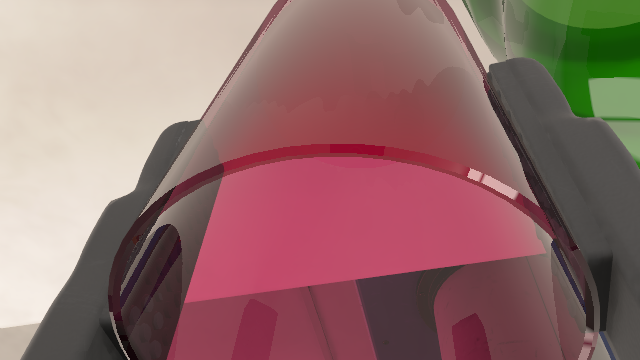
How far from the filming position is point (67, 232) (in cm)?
38.1

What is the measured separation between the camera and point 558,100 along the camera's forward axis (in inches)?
4.01

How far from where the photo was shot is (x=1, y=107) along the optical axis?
1.067 feet

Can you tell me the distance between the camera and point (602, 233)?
0.074m

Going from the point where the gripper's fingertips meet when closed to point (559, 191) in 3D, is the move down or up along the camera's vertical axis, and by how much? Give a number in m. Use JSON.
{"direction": "down", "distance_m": 0.018}

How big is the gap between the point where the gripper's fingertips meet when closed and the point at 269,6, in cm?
17.1

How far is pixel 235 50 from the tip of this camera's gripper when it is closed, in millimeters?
182

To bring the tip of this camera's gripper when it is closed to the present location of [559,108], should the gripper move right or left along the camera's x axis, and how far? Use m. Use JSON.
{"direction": "right", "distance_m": 0.036}

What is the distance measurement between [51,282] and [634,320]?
0.420m

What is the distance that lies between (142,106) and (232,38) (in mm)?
70

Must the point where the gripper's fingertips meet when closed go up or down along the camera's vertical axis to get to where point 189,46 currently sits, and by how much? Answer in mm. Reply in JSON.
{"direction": "up", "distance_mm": 55}

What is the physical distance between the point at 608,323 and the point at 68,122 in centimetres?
31.9

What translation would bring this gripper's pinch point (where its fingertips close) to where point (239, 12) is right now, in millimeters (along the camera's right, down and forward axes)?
(-48, -70, 154)

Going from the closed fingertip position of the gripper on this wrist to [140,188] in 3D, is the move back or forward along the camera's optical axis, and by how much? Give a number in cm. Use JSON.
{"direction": "back", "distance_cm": 2.4}

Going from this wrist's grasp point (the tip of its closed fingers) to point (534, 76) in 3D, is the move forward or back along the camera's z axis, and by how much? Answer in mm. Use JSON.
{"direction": "back", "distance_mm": 24}

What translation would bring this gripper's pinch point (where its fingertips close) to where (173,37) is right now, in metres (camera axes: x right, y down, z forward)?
(-0.084, -0.059, 0.163)

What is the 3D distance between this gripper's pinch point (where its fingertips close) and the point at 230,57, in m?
0.184

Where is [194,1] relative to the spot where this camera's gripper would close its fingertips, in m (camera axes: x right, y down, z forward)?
(-0.070, -0.074, 0.151)

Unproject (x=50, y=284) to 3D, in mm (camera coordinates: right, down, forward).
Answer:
(-199, 77, 412)

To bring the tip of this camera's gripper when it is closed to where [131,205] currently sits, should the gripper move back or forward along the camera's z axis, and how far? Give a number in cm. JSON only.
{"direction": "back", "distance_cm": 3.0}
